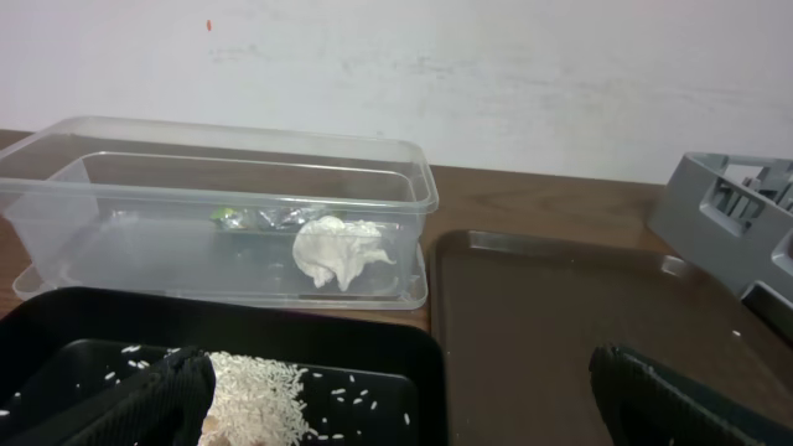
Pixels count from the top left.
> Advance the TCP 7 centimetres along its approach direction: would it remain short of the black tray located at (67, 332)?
yes
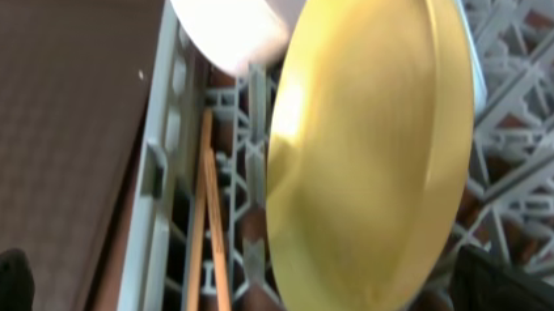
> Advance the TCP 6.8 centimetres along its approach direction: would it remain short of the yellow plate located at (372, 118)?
yes
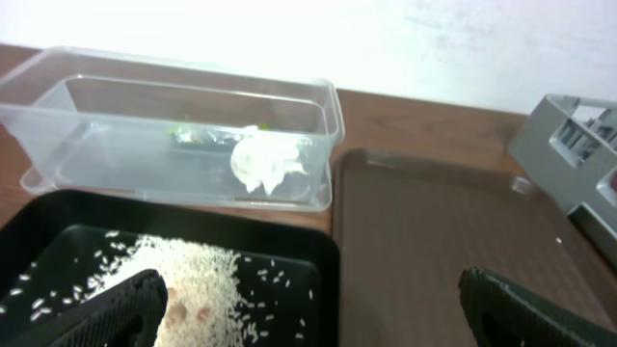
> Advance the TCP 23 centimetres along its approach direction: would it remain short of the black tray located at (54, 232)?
no
